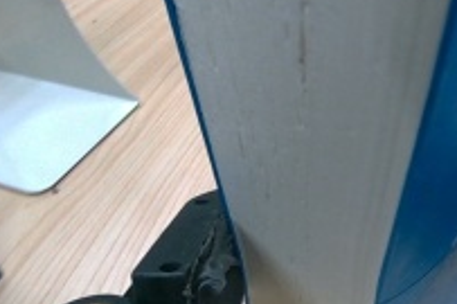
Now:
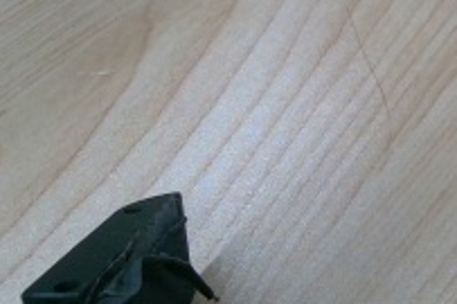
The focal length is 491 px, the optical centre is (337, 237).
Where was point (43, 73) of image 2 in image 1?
out of view
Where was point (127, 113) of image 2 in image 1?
out of view
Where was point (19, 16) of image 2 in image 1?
out of view
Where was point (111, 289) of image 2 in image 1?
on the gripper
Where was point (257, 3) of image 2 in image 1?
out of view
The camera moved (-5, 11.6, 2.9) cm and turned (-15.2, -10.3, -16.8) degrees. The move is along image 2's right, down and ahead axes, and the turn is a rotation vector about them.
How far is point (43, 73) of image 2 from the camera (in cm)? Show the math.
Same point in image 1: out of view, so can't triangulate
Depth by eye ≈ 12.7 cm
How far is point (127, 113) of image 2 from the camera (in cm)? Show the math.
Same point in image 1: out of view, so can't triangulate
Depth by eye ≈ 12.1 cm
